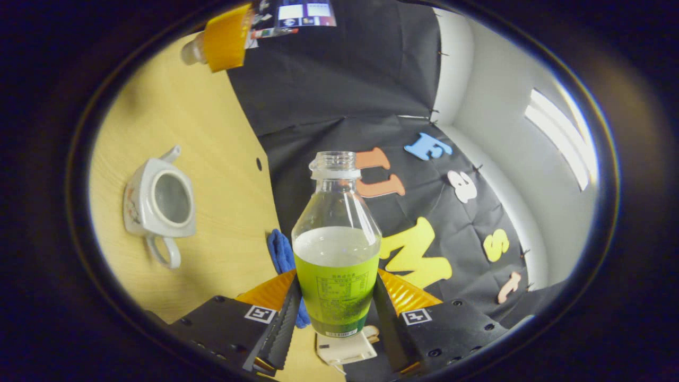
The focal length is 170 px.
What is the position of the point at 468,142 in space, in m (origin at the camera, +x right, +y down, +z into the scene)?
(1.899, -0.899, 1.908)

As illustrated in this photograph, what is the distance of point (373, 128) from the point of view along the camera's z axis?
1.050m

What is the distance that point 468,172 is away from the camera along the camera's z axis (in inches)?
38.88

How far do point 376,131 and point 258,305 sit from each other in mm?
1157

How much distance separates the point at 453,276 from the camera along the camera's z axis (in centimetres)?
54.7

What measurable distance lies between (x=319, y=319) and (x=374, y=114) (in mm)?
1277

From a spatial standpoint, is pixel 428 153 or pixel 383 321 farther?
pixel 428 153

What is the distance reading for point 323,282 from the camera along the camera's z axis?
88 mm

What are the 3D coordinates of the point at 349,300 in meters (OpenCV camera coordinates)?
(0.005, 0.077, 0.091)

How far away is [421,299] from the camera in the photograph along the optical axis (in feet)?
0.250

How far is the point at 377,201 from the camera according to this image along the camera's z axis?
745mm

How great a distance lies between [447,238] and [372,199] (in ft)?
1.390

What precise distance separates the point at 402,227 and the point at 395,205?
127 millimetres

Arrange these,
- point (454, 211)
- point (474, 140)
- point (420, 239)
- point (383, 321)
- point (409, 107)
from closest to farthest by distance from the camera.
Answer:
point (383, 321) < point (420, 239) < point (454, 211) < point (409, 107) < point (474, 140)

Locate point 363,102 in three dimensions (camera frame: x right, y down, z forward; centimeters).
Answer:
(14.9, -70.4, 97.2)

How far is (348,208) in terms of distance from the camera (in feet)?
0.321

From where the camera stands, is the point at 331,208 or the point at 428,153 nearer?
the point at 331,208

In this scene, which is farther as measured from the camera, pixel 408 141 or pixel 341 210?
pixel 408 141

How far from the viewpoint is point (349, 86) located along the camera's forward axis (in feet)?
2.784

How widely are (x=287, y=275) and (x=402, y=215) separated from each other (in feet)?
2.213

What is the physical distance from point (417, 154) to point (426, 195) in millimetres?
354

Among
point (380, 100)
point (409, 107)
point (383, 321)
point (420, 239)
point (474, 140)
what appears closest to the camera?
point (383, 321)

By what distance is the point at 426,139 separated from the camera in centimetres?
111.2
